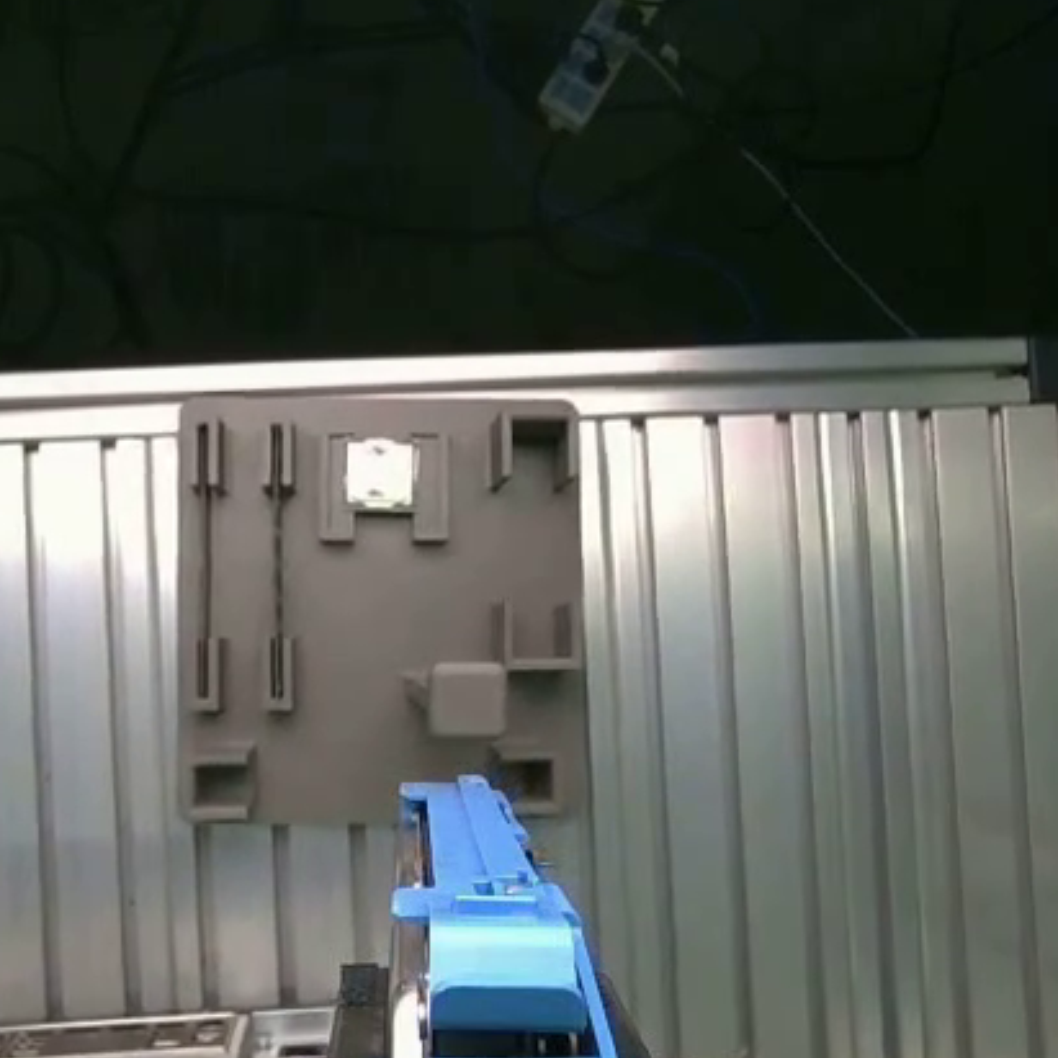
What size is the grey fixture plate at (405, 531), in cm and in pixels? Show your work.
True size ≈ 21.5 cm
Edges: (384, 400), (384, 819)
Apparent size = 819 − 400 = 419 px
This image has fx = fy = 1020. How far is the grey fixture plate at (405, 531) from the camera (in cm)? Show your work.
Depth = focal length × true size / apparent size = 1020 × 21.5 / 419 = 52.3 cm
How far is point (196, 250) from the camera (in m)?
1.37
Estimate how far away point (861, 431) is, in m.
0.55
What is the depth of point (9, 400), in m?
0.53
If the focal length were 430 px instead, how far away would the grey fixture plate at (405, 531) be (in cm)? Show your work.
Depth = focal length × true size / apparent size = 430 × 21.5 / 419 = 22.1 cm
